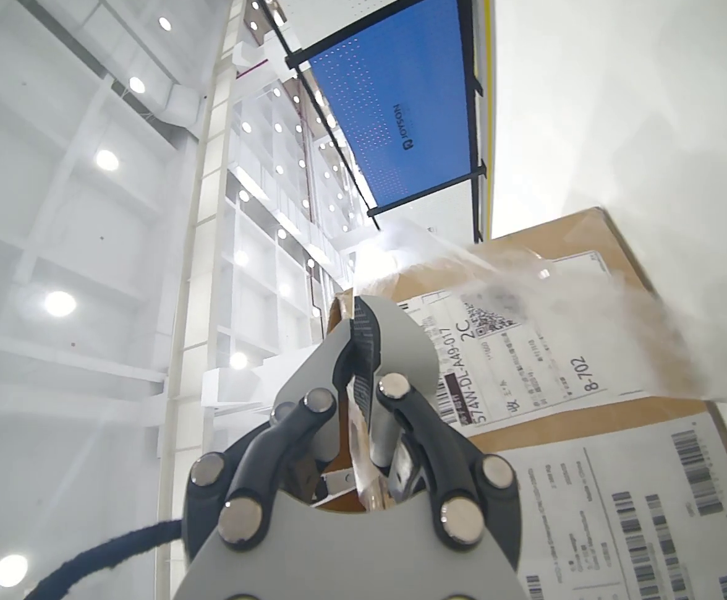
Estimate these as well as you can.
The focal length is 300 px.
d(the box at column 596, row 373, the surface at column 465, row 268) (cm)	8
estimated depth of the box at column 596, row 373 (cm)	14
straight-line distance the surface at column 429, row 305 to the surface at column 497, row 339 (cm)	4
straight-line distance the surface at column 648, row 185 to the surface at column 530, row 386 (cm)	11
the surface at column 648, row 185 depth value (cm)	12
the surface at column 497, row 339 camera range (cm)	16
